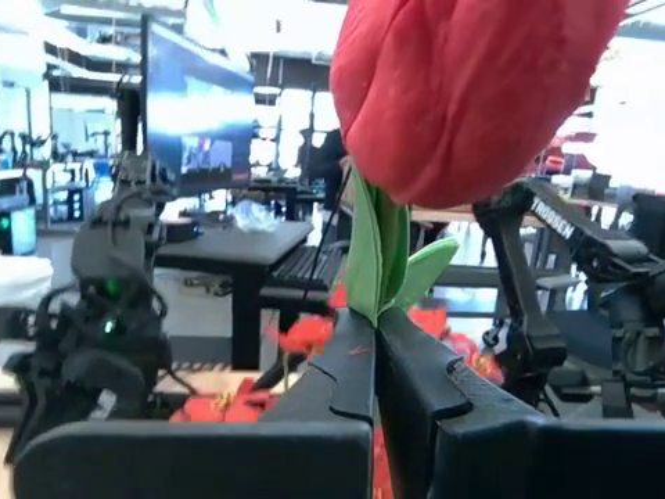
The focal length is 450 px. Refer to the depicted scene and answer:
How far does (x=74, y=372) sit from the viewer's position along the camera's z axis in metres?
0.376

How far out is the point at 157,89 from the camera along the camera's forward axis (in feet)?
3.481

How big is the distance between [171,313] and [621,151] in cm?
439.2

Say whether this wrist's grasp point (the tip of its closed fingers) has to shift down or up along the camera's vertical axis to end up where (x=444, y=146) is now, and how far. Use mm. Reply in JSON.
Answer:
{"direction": "up", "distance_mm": 39}

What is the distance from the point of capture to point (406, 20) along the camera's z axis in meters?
0.080

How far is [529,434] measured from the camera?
37mm

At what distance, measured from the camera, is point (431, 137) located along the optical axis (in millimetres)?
84

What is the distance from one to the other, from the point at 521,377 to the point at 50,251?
4754mm

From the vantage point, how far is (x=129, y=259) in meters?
0.405

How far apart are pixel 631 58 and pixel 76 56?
580.7cm

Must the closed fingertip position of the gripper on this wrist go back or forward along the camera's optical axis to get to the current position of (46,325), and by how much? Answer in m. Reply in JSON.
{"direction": "forward", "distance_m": 0.286}

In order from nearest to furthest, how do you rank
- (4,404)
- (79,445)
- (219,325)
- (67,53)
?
(79,445) < (4,404) < (219,325) < (67,53)

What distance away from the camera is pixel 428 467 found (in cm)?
6.4

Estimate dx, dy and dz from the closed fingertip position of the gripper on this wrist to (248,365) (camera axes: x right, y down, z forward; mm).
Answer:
(-229, 283, 1061)

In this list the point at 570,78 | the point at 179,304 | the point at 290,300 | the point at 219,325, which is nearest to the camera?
the point at 570,78

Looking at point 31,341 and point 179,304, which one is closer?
point 31,341

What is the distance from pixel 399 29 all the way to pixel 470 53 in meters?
0.014

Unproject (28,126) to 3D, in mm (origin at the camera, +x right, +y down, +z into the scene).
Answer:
(-3267, -1316, 4752)

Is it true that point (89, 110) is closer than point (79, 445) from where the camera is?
No

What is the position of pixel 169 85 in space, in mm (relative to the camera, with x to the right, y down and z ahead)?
(-409, -411, 1120)

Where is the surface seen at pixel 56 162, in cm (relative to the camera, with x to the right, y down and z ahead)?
(-305.8, -95.6, 490.1)

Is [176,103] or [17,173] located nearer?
[176,103]

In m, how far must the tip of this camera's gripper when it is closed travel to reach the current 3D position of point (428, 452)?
0.047

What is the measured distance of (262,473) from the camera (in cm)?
3.6

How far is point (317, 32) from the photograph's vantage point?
4.801 meters

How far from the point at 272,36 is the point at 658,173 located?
4026mm

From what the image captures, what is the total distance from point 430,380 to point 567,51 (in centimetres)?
5.8
